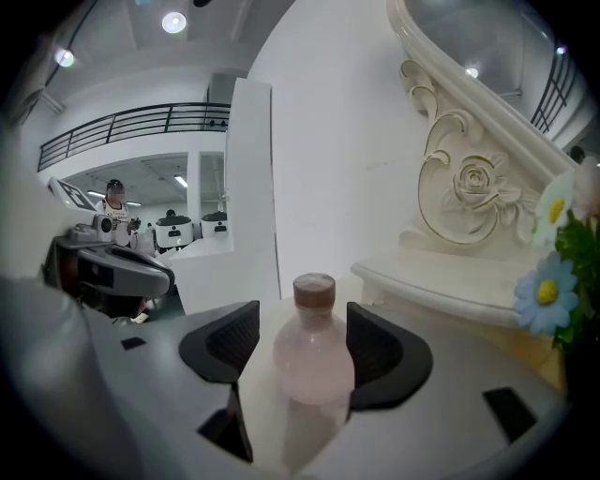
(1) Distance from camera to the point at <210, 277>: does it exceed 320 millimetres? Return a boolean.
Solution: true
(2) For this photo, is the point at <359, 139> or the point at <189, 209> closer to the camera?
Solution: The point at <359, 139>, by the look of it.
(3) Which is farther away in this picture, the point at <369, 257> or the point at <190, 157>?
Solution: Probably the point at <190, 157>.
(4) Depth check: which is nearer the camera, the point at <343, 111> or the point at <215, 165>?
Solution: Going with the point at <343, 111>.
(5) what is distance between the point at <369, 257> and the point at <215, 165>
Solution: Estimated: 3899 millimetres.
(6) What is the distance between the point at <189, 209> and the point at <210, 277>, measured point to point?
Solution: It comes to 2254 millimetres.
